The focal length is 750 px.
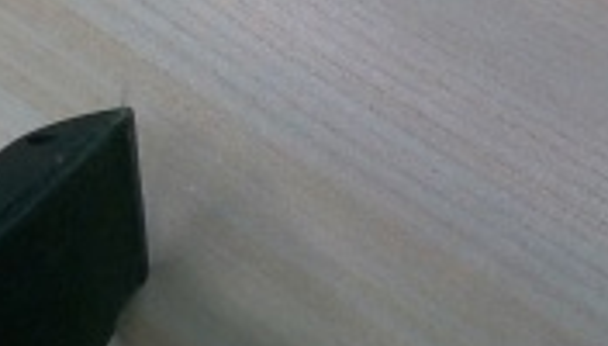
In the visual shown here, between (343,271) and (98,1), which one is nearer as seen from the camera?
(343,271)

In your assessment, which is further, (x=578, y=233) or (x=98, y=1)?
(x=98, y=1)

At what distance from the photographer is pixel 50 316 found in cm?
7.1

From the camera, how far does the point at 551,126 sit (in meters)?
0.10

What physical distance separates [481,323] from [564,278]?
0.040ft

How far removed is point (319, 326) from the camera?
0.324 ft

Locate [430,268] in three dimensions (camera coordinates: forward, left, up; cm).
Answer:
(9.9, -1.7, -1.2)

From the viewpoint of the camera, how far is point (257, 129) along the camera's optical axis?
0.11 m

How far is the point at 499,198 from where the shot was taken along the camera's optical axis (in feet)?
0.33

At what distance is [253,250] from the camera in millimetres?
104

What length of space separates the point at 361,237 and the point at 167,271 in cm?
2.6

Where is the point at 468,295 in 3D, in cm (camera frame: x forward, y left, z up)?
(9.7, -2.1, -1.6)

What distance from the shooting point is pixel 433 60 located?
109mm

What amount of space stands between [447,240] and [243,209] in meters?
0.03

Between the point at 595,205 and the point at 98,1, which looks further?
the point at 98,1

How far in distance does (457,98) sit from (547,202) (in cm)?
2.0

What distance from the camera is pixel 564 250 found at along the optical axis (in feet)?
0.32

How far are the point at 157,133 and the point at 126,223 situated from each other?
31mm

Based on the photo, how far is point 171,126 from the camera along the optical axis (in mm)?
112

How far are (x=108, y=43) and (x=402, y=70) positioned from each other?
0.04m

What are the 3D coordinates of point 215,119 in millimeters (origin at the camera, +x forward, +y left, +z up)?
(111, 12, 8)
